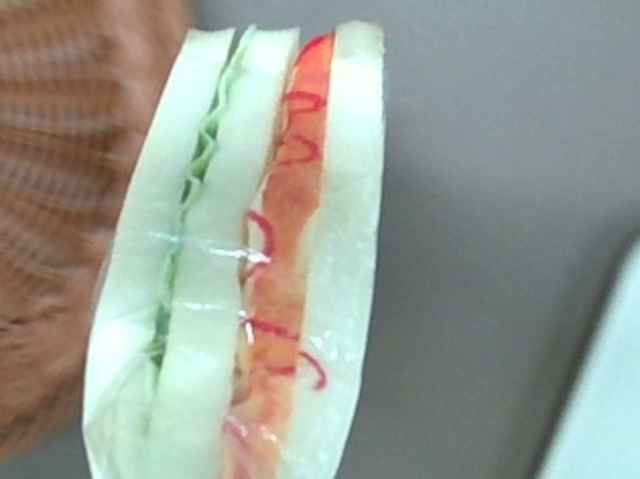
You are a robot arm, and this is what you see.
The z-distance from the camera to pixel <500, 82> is 309 mm.
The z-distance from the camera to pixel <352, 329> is 140 mm.
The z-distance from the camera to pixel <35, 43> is 291 mm.
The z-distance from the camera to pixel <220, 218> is 148 mm.
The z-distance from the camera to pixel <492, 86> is 309 mm.
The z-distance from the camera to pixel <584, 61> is 307 mm.
